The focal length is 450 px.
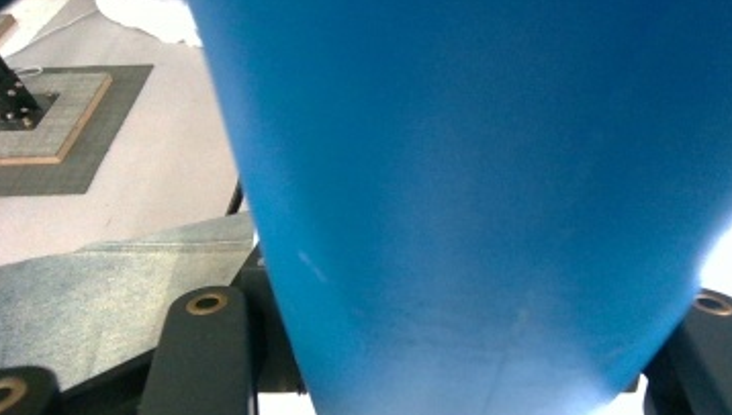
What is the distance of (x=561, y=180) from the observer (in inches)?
1.65

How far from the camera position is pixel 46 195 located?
1133mm

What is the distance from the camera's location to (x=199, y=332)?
72mm

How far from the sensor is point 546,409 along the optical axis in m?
0.073

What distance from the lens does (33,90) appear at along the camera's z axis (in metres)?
1.375

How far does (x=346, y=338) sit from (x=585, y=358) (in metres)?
0.035

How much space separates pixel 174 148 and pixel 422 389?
128.7cm

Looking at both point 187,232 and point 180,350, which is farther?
point 187,232

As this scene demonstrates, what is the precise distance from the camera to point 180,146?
1.232 meters

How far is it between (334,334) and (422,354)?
0.043 ft

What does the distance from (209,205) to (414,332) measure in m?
1.104

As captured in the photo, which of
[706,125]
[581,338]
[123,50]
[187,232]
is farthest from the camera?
[123,50]

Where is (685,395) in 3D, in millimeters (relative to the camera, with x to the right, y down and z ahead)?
(47, 28, 63)

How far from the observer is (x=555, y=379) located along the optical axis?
6.7 centimetres

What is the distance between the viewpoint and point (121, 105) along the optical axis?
135.7 cm

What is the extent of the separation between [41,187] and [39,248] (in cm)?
20.3

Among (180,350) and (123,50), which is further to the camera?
(123,50)

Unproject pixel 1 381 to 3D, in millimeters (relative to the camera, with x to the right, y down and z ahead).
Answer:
(-51, 24, 65)

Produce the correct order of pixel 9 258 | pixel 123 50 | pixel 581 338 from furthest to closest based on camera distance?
pixel 123 50, pixel 9 258, pixel 581 338

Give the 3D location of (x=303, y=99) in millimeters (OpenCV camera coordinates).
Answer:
(-6, -10, 41)

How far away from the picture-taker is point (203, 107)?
133.9 cm

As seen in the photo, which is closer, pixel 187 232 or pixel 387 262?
pixel 387 262

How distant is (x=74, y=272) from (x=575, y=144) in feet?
1.325
